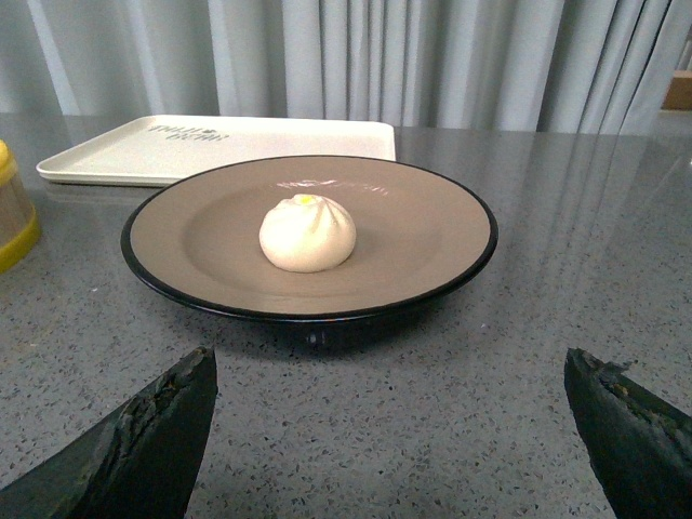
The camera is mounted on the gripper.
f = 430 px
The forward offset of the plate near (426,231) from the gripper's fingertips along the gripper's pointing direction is 18.5 centimeters.
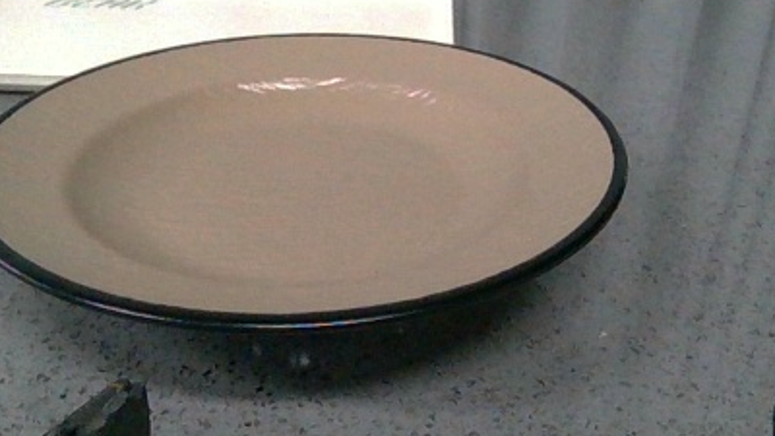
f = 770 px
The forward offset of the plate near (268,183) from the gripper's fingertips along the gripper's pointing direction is 20.1 centimeters.
